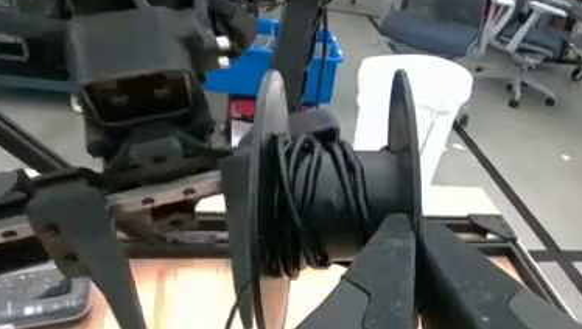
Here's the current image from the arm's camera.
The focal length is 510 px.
**Compute the depth of the spot at column 22, row 105 in camera coordinates. (Unit: meters) Use a full sentence.**
Seen from the camera, the spot at column 22, row 105 lies at a depth of 2.51 m.

**Which one is closer to the lens, the spot at column 570, row 88 or the spot at column 453, row 45, in this image? Use a full sentence.**
Between the spot at column 570, row 88 and the spot at column 453, row 45, the one closer to the camera is the spot at column 453, row 45.

**distance camera the spot at column 534, row 148
(Unit: meters) Use a full sentence.**
The spot at column 534, row 148 appears at a camera distance of 2.83 m.

**does the camera sit more than 0.079 m from the small black spool located at column 319, row 206
Reply YES or NO.**
YES.

**Which has the lower depth value, the spot at column 157, row 315 or the spot at column 466, row 173? Use a full sentence.**
Measured from the camera, the closer of the spot at column 157, row 315 and the spot at column 466, row 173 is the spot at column 157, row 315.

**I'd like the distance from the camera to the spot at column 47, row 304. (Unit: meters) Use a full sentence.**
Along the camera's viewing axis, the spot at column 47, row 304 is 0.55 m out.

**I'd like to know the distance between the spot at column 466, row 173 and the small black spool located at column 319, row 206. (Unit: meters) Use a full sentence.**
The direct distance between the spot at column 466, row 173 and the small black spool located at column 319, row 206 works out to 2.53 m.

